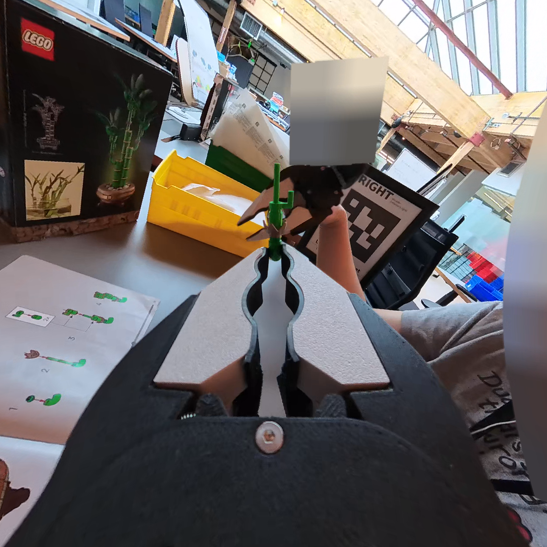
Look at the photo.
Input: How far away from the viewer does the point at (508, 444) sit?
[A] 287 millimetres
[B] 551 millimetres
Output: A
Input: Out of the open instruction booklet at pixel (52, 340) and the yellow bin at pixel (201, 206), which is closer in?
[A] the yellow bin
[B] the open instruction booklet
Output: B
Input: If I drew a straight line from the black lego box at pixel (74, 123) to the yellow bin at pixel (201, 206), how long would it be?
[A] 742 millimetres
[B] 406 millimetres
[C] 222 millimetres
[D] 1357 millimetres
Output: C
Input: How far is the point at (63, 303) from the thin green lego stem at pixel (277, 206)?
[A] 319 millimetres
[B] 528 millimetres
Output: A
Input: Quick one: depth of the black lego box at pixel (74, 123)?
[A] 714 millimetres
[B] 289 millimetres
[C] 184 millimetres
[D] 455 millimetres
Output: B
